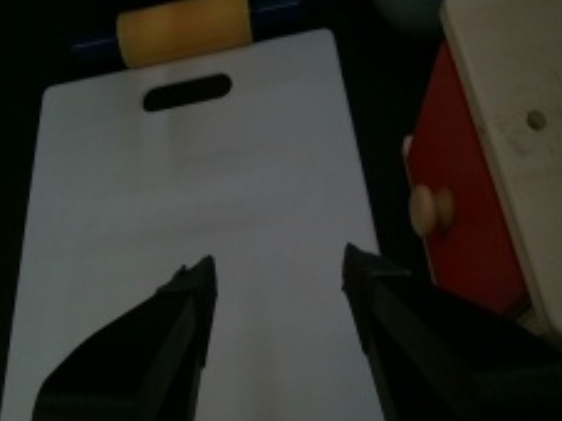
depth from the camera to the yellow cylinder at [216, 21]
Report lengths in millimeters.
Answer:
~319 mm
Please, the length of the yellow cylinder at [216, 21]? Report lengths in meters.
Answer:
~0.108 m
